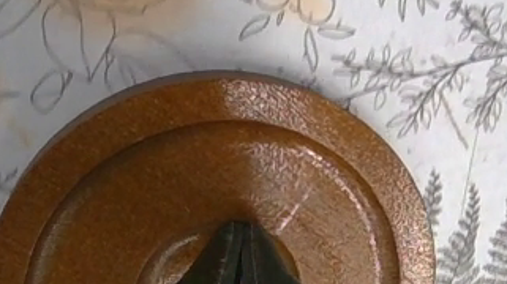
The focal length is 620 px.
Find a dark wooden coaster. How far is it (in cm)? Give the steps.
Location: (117, 204)
Edges: (5, 209), (424, 211)
Size in the image = √((424 - 5)² + (211 - 209)²) = 419 px
Actual size ≈ 9.8 cm
Depth = focal length × actual size / size in the image = 620 × 9.8 / 419 = 14.5 cm
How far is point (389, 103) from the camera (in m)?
0.15
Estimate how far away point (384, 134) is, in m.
0.15
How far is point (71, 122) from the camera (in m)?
0.14
